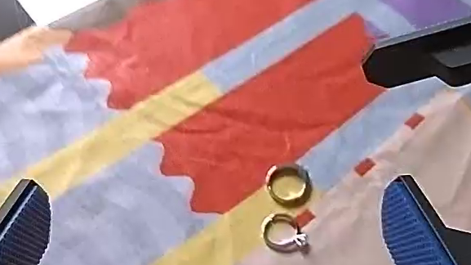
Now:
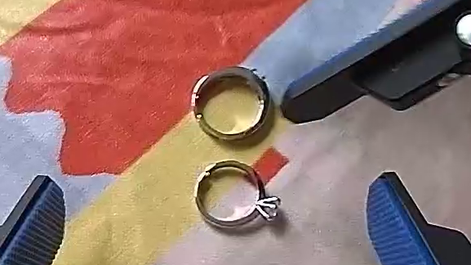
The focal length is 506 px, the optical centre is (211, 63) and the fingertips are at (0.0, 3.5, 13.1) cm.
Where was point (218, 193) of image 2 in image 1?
[275, 230]
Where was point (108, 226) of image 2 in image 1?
[213, 240]
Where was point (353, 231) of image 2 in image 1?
[348, 260]
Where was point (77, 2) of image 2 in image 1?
[205, 115]
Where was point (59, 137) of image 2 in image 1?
[191, 191]
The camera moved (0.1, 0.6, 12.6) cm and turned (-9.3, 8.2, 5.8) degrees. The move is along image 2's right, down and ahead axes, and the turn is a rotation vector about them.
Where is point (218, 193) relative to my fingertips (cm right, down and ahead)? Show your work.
Same point in image 1: (275, 230)
Lens distortion: too large to triangulate
Depth by eye ~ 14.1 cm
Right of the camera = (x - centre x) * depth / focal length = (218 - 211) * 14.1 / 506 = 0.2 cm
Down from the camera = (y - centre y) * depth / focal length = (193 - 63) * 14.1 / 506 = 3.6 cm
Offset = (right, down, depth) - fingertips = (0.2, 3.6, 14.1) - (0.0, 3.5, 13.1) = (0.2, 0.1, 1.0) cm
Between the fingers? maybe
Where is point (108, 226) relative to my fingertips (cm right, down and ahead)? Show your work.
Same point in image 1: (213, 240)
Lens distortion: too large to triangulate
Depth by eye ~ 13.4 cm
Right of the camera ~ -2.9 cm
Down from the camera ~ 4.5 cm
Offset = (right, down, depth) - fingertips = (-2.9, 4.5, 13.4) - (0.0, 3.5, 13.1) = (-2.9, 1.0, 0.3) cm
Between the fingers? maybe
